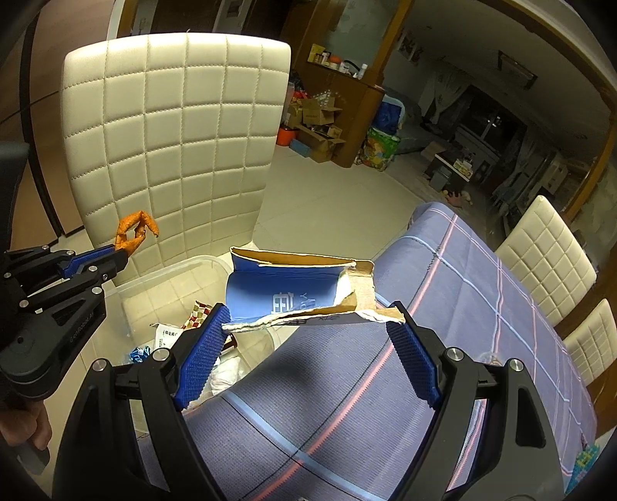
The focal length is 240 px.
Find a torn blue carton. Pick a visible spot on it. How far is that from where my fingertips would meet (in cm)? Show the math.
Where the fingertips would meet: at (309, 312), depth ≈ 12.9 cm
Torn blue carton: at (273, 289), depth ≈ 12.7 cm
Ahead = object depth - fingertip depth = 12.7 - 12.9 = -0.2 cm
Right of the fingertips ≈ -2.0 cm
Down from the fingertips ≈ -1.3 cm
Straight-line distance = √(ahead² + right² + down²) = √((-0.2)² + (-2.0)² + (-1.3)²) = 2.4 cm
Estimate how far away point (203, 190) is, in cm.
40.9
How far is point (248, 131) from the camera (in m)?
0.383
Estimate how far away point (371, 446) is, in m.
0.135
